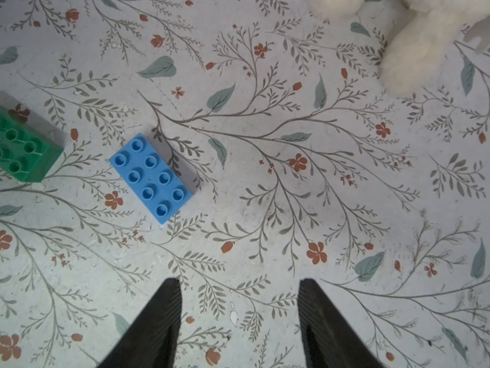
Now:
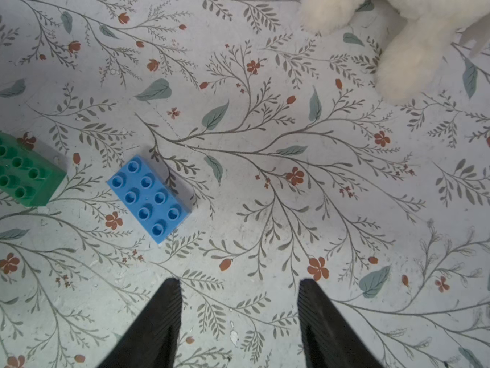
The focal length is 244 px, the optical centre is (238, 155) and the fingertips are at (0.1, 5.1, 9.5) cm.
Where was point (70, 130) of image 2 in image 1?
[68, 105]
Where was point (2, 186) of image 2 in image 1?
out of view
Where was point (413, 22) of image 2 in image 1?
[423, 15]
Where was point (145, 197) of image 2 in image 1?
[149, 176]
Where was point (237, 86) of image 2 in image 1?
[243, 69]
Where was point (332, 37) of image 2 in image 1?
[339, 26]
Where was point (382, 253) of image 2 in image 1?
[377, 240]
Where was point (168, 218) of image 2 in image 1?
[172, 199]
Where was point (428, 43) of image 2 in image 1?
[436, 37]
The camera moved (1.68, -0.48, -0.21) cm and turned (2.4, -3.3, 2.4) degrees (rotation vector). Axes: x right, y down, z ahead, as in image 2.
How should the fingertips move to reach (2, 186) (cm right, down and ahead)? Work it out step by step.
Same point in image 1: out of view, so can't triangulate
Depth ≈ 19.1 cm
Right of the camera ≈ -18.6 cm
Down from the camera ≈ 2.3 cm
Offset = (right, down, depth) - fingertips = (-18.6, 2.3, 19.1) - (0.1, 5.1, 9.5) = (-18.7, -2.8, 9.6) cm
Between the fingers? no
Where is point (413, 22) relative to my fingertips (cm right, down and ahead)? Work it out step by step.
Same point in image 1: (423, 15)
Lens distortion: small
Corrected for the turn = (423, 15) rotated by (-2.4, 3.3, -2.4) degrees = (435, 14)
Disparity in x = 435 - 413 = 22 px
Pixels from centre = 435 - 238 = 197 px
Depth = (focal length · move right - pixels from centre · move ahead) / disparity = (244 · 1.68 - 197 · (-0.21)) / 22 = (409.92 - (-41.37)) / 22 = 451.29 / 22 = 20.5 cm
Right of the camera ≈ 14.7 cm
Down from the camera ≈ -10.4 cm
Offset = (right, down, depth) - fingertips = (14.7, -10.4, 20.5) - (0.1, 5.1, 9.5) = (14.6, -15.5, 11.0) cm
Between the fingers? no
